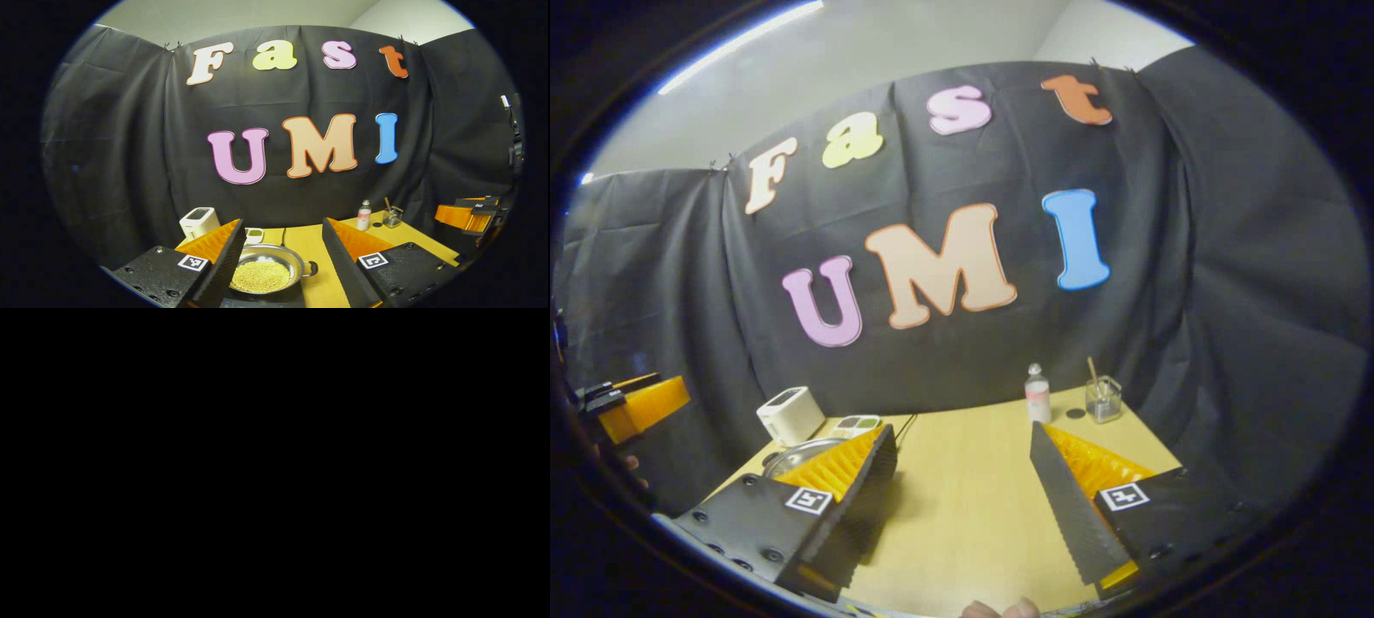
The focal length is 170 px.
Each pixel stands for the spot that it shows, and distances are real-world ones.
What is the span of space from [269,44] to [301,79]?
29.4cm

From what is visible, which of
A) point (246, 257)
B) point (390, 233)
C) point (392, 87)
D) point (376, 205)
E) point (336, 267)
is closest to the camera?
point (336, 267)

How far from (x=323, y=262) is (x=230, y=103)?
85.7 centimetres

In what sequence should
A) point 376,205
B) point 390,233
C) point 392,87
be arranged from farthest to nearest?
1. point 376,205
2. point 392,87
3. point 390,233

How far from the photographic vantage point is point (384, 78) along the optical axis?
0.634m

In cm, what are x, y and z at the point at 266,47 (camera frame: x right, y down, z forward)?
(-4.5, -61.2, 67.3)

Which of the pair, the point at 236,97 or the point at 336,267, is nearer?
the point at 336,267

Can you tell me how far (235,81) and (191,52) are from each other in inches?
17.10

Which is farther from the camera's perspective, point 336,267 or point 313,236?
point 313,236

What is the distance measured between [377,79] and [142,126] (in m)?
1.235

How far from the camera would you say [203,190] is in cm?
79.1

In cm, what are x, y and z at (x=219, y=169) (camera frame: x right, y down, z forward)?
(-26.7, 8.3, 76.5)

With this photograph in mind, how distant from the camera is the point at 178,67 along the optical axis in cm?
72.9

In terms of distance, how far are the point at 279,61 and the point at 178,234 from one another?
115.3cm

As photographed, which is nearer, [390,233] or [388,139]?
[390,233]

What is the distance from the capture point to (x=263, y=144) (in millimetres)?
731

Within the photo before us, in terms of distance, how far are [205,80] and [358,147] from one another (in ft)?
2.857

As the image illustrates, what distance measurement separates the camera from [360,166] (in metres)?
0.715

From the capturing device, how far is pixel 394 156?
69.1 cm

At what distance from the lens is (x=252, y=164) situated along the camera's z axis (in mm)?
748

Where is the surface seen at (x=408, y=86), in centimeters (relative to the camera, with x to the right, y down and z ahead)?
(75.4, -43.0, 61.9)

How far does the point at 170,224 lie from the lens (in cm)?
67.0

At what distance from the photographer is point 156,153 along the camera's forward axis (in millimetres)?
695
